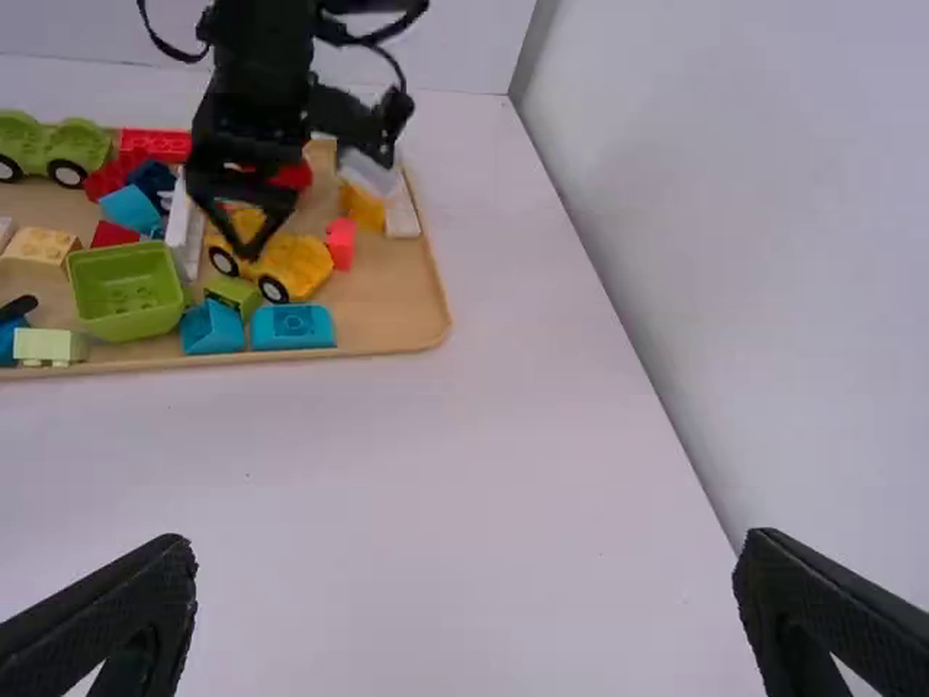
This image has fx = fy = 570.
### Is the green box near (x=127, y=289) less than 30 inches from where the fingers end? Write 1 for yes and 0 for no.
1

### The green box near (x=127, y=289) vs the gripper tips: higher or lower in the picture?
higher

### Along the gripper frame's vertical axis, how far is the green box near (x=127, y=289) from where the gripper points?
2.6 inches down

